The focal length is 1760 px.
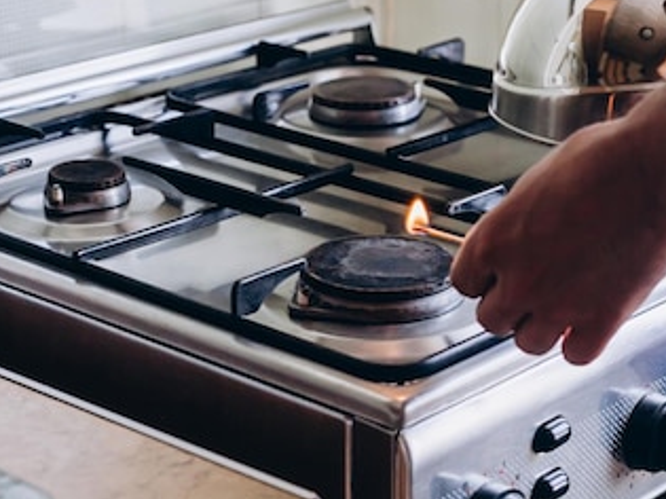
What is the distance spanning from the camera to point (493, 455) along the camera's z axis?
113 cm

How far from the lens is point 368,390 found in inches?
42.3

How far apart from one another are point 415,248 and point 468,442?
20cm

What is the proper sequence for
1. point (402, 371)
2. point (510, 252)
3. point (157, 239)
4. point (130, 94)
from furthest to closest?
point (130, 94), point (157, 239), point (402, 371), point (510, 252)

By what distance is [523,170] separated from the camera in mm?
1477

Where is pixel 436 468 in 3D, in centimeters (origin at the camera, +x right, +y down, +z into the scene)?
(6, 13, 108)

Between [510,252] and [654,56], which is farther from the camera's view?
[654,56]

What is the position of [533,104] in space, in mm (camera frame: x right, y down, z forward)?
(165, -119, 1439)

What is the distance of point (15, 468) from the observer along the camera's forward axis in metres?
1.00

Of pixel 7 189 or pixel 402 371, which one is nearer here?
pixel 402 371

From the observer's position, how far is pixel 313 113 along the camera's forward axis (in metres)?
1.59

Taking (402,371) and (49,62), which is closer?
(402,371)

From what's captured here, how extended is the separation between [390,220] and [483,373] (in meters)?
0.29

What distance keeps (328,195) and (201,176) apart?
0.10 m

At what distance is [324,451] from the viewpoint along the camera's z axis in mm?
1097

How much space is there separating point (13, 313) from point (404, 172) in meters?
0.35

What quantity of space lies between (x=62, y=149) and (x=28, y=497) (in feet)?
1.98

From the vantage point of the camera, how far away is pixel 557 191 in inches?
34.1

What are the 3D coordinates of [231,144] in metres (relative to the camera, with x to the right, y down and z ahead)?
(-0.08, -0.09, 1.47)

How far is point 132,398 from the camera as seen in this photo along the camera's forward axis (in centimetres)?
120

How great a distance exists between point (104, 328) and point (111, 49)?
0.56 m

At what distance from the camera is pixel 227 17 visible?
1.81 metres

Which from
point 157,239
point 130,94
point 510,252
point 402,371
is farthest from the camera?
point 130,94
